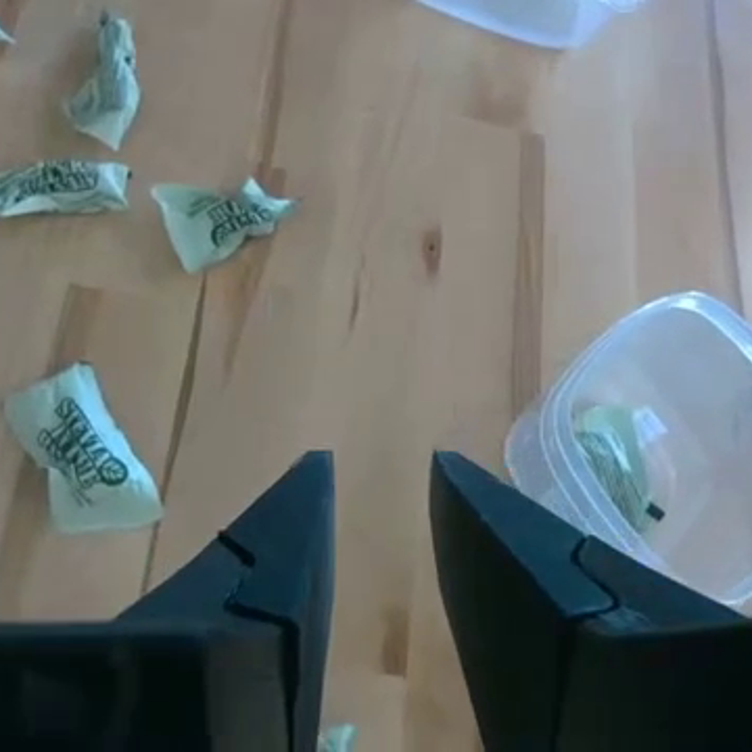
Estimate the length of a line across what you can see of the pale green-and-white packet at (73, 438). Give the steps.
Real size: about 5.1 cm
Endpoints: (46, 381), (116, 528)
Apparent size = sqrt((116 - 46)^2 + (528 - 381)^2) = 163 px
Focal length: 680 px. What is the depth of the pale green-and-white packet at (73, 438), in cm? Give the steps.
Distance from the camera = focal length * real size / apparent size = 680 * 5.1 / 163 = 21.3 cm
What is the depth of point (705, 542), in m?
0.25
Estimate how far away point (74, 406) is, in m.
0.21
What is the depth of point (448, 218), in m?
0.27
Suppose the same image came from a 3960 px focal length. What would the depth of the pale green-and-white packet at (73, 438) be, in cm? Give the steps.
Distance from the camera = focal length * real size / apparent size = 3960 * 5.1 / 163 = 123.9 cm
